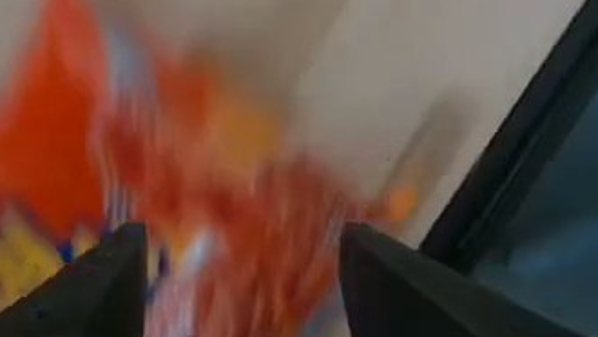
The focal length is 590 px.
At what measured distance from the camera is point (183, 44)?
0.558ft

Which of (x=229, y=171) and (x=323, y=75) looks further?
(x=323, y=75)

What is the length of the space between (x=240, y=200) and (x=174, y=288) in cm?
2.9

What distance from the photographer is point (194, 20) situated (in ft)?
0.555

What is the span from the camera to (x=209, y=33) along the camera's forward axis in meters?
0.171

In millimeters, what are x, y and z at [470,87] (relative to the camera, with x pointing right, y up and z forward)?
(52, 25, 195)

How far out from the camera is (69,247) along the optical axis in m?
0.146

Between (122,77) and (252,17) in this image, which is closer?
(122,77)

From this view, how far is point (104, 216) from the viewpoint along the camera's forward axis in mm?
147

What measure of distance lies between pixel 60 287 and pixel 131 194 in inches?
2.95

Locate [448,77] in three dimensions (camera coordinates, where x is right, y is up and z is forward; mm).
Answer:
(45, 29, 192)

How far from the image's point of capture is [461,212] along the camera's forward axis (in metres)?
0.205

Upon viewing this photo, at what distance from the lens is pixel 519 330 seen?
72mm

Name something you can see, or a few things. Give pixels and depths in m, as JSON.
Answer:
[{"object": "red-orange packet", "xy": [241, 240], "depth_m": 0.159}]

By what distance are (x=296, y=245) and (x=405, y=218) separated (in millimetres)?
48

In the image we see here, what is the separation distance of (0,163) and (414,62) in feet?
0.409

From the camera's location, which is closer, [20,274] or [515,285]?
[20,274]

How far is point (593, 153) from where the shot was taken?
0.696ft
